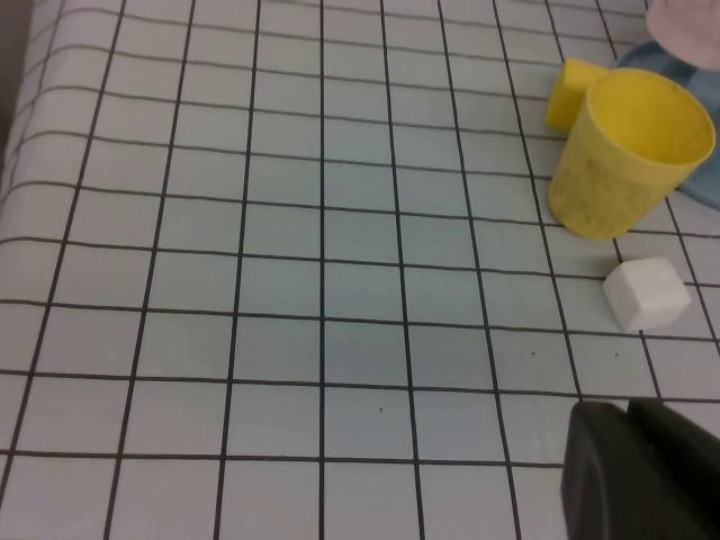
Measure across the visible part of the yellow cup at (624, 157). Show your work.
True size ≈ 7.5 cm
Endpoints: (579, 112), (664, 197)
Apparent size = √((664 − 579)² + (197 − 112)²) = 120 px
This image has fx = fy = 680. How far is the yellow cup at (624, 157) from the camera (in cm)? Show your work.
Distance from the camera = focal length × true size ÷ apparent size = 680 × 7.5 ÷ 120 = 42.5 cm
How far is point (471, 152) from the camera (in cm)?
51.1
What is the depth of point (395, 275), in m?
0.44
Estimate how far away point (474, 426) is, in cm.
38.5
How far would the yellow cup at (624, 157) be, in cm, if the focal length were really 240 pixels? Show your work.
Distance from the camera = focal length × true size ÷ apparent size = 240 × 7.5 ÷ 120 = 15.0 cm
